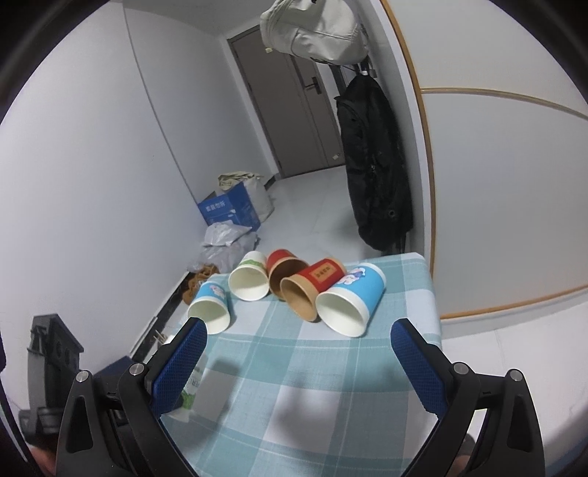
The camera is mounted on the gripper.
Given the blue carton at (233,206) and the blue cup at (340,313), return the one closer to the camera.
the blue cup
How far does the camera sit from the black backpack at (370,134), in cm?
42.6 cm
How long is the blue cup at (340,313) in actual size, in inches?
3.9 in
